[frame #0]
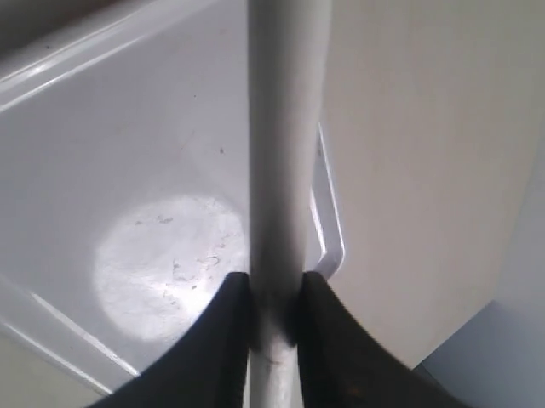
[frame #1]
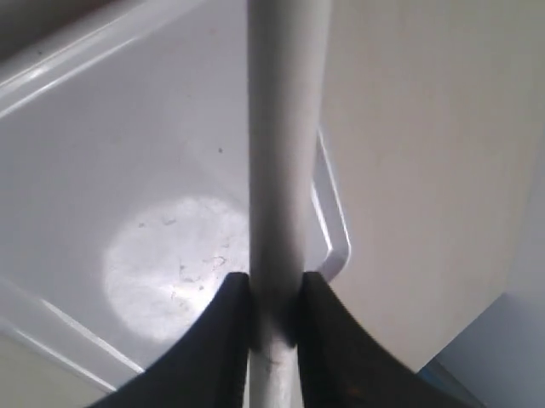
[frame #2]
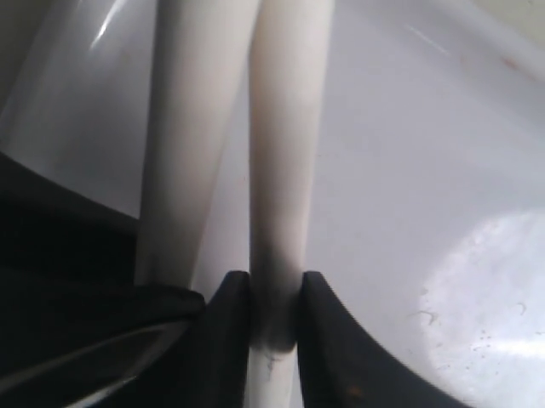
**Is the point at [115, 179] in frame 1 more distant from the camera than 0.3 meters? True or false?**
false

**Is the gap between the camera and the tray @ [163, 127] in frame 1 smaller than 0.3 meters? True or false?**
true

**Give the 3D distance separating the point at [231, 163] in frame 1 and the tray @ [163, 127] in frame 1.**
The actual distance between the point at [231, 163] in frame 1 and the tray @ [163, 127] in frame 1 is close to 0.049 meters.

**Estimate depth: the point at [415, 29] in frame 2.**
The camera sees the point at [415, 29] in frame 2 at a depth of 0.136 meters.

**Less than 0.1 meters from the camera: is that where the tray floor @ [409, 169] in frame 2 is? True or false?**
false

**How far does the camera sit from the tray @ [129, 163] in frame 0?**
The depth of the tray @ [129, 163] in frame 0 is 0.202 meters.

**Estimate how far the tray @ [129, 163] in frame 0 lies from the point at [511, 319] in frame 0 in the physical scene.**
The Euclidean distance from the point at [511, 319] in frame 0 to the tray @ [129, 163] in frame 0 measures 0.643 meters.

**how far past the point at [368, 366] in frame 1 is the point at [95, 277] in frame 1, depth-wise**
Subtracting the depth of the point at [368, 366] in frame 1 from that of the point at [95, 277] in frame 1 gives 0.150 meters.

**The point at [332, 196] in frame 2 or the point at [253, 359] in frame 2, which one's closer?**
Out of the point at [253, 359] in frame 2 and the point at [332, 196] in frame 2, closest to the camera is the point at [253, 359] in frame 2.

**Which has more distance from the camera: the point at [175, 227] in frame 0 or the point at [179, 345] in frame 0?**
Between the point at [179, 345] in frame 0 and the point at [175, 227] in frame 0, the object deeper in the scene is the point at [175, 227] in frame 0.

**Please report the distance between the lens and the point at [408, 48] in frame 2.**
The estimated depth of the point at [408, 48] in frame 2 from the camera is 0.139 meters.

